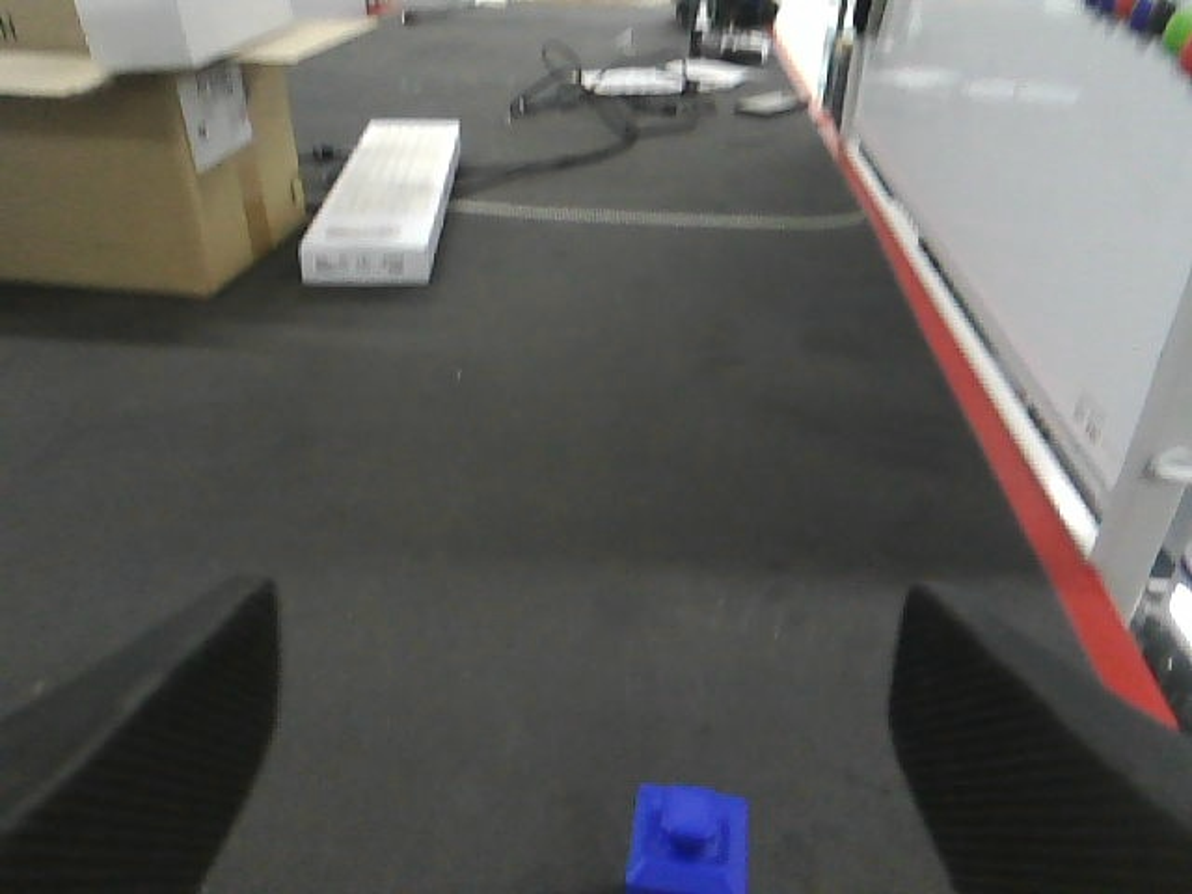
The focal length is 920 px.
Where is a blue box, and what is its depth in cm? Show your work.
Position in the image: (690, 848)
Endpoints: (632, 839), (745, 839)
Size in pixels = 745 − 632 = 113 px
Actual size ≈ 4.6 cm
Depth = focal length × actual size ÷ size in pixels = 920 × 4.6 ÷ 113 = 37.5 cm
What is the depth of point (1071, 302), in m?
0.72
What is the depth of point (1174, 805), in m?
0.07
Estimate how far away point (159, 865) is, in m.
0.09
